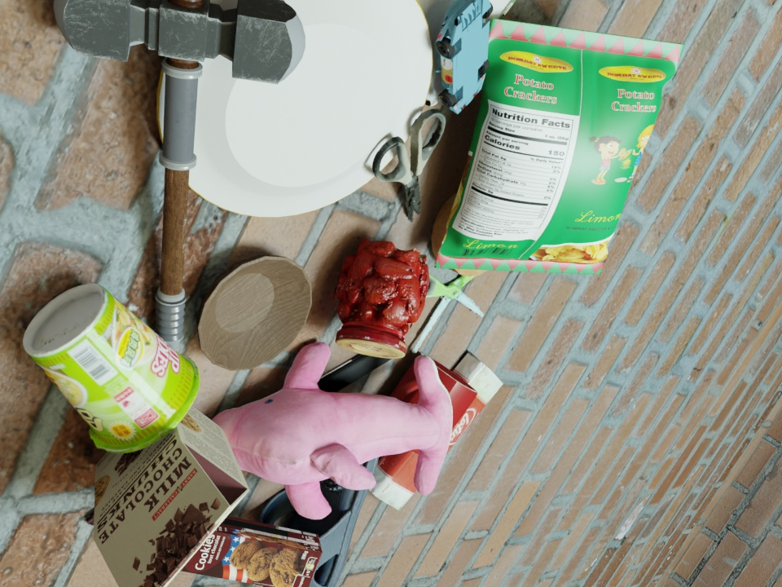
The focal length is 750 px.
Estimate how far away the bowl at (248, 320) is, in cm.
67.9
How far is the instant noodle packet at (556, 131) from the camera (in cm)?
74.3
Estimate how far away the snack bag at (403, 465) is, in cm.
98.1
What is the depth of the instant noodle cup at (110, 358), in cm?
57.7
